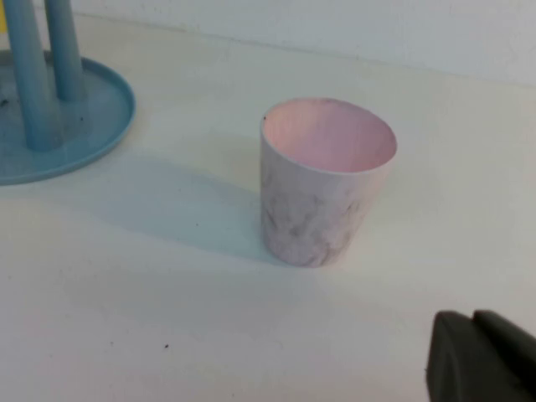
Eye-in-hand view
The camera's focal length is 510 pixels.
approx. length of the pink cup:
0.100 m
the pink cup width estimate:
0.066 m
